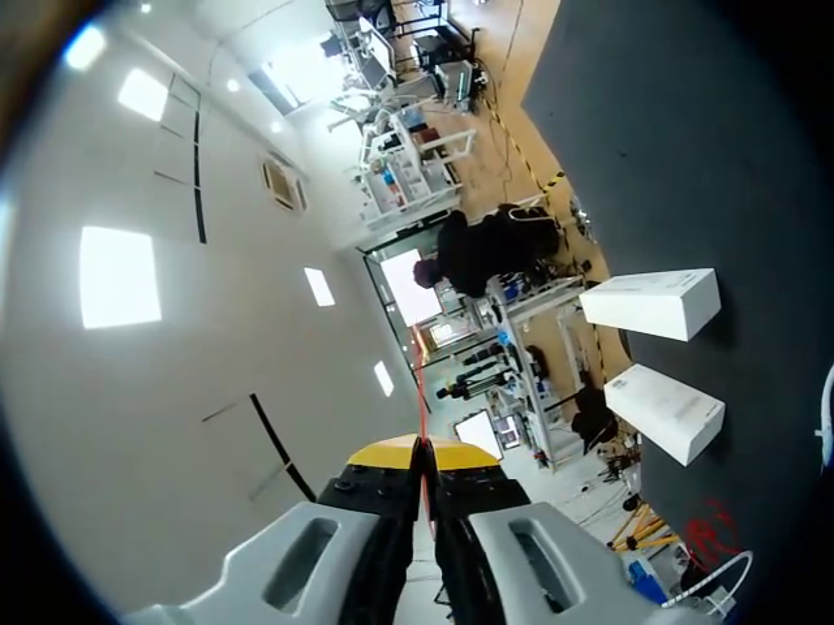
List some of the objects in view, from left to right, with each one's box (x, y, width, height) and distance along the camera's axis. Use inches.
1. white metal cart: [360, 109, 117, 127], 166.9 in
2. computer monitor: [381, 249, 62, 78], 93.4 in
3. computer monitor: [453, 410, 50, 51], 96.6 in

